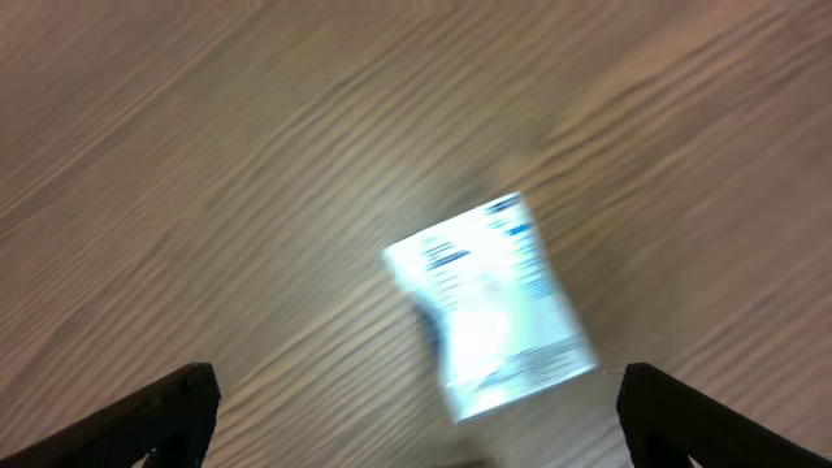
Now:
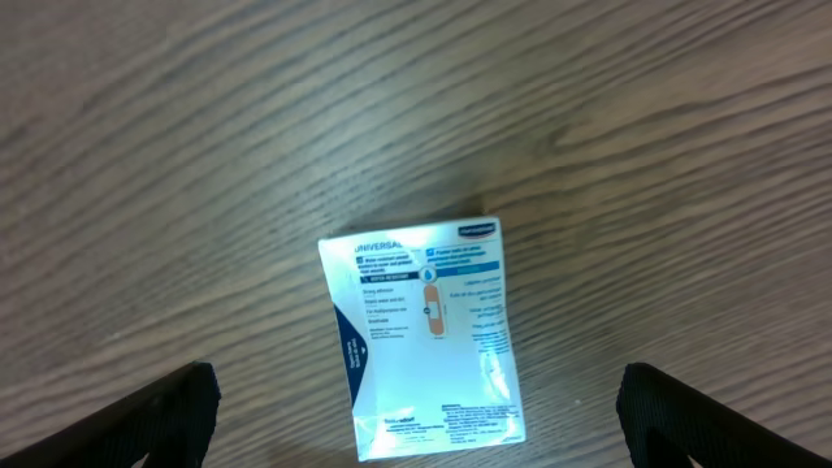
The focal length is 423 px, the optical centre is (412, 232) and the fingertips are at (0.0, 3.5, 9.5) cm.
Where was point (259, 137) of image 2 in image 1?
[329, 194]
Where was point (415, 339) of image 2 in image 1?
[477, 304]
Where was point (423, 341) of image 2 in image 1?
[483, 303]
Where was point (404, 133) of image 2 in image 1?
[431, 164]
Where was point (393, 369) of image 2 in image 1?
[468, 334]
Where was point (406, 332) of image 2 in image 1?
[468, 300]
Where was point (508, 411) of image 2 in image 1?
[572, 343]
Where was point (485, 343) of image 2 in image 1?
[534, 289]
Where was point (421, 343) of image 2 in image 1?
[482, 305]
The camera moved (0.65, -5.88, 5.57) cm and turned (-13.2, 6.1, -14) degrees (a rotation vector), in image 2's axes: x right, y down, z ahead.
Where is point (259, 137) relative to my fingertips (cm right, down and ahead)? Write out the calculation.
In image 1: (329, 194)
Lens distortion: small
Without the rotation = (329, 194) rotated by (13.2, -6.1, 14) degrees = (301, 63)
Parallax in y = 63 - 137 = -74 px
Pixels from centre = 63 - 232 = -169 px
Depth = (focal length × move down - pixels from centre × move ahead) / parallax = (423 × (-5.88) - (-169) × 5.57) / (-74) = (-2487.24 - (-941.33)) / (-74) = -1545.91 / (-74) = 20.9 cm
Right of the camera = (x - centre x) × depth / focal length = (259 - 412) × 20.9 / 423 = -7.6 cm
Down from the camera = (y - centre y) × depth / focal length = (137 - 232) × 20.9 / 423 = -4.7 cm
From the fingertips = (right, down, depth) - fingertips = (-7.6, -4.7, 20.9) - (0.0, 3.5, 9.5) = (-7.6, -8.2, 11.4) cm
Between the fingers? no
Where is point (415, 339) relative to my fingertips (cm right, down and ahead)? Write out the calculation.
In image 1: (477, 304)
Lens distortion: small
Without the rotation = (477, 304) rotated by (13.2, -6.1, 14) degrees = (424, 214)
Parallax in y = 214 - 339 = -125 px
Pixels from centre = 214 - 232 = -18 px
Depth = (focal length × move down - pixels from centre × move ahead) / parallax = (423 × (-5.88) - (-18) × 5.57) / (-125) = (-2487.24 - (-100.26)) / (-125) = -2386.98 / (-125) = 19.1 cm
Right of the camera = (x - centre x) × depth / focal length = (415 - 412) × 19.1 / 423 = 0.1 cm
Down from the camera = (y - centre y) × depth / focal length = (339 - 232) × 19.1 / 423 = 4.8 cm
From the fingertips = (right, down, depth) - fingertips = (0.1, 4.8, 19.1) - (0.0, 3.5, 9.5) = (0.1, 1.3, 9.6) cm
Between the fingers? no
